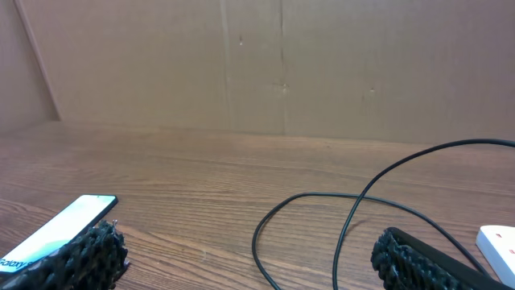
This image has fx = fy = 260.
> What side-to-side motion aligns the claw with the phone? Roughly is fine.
left: 27 centimeters
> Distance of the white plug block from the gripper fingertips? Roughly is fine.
34 centimeters
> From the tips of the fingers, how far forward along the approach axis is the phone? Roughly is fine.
24 centimeters
